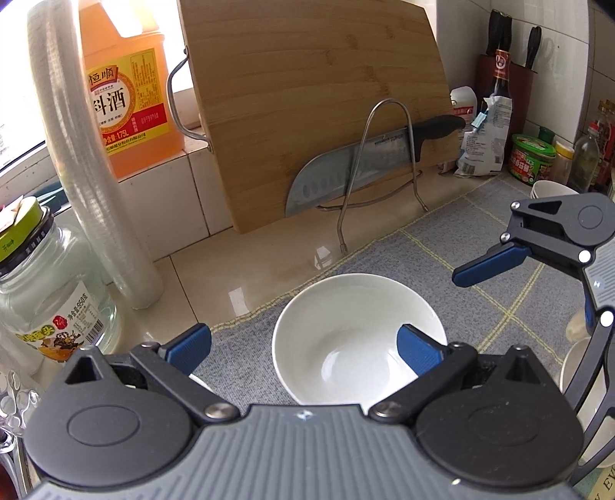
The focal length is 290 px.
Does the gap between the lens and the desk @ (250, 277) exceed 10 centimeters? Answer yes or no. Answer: yes
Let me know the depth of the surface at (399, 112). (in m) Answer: 0.284
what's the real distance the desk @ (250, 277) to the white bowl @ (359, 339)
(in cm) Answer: 12.5
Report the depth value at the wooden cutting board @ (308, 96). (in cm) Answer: 23.5
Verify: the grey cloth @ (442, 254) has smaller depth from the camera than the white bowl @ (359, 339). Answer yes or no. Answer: no
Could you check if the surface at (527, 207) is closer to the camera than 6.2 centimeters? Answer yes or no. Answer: no
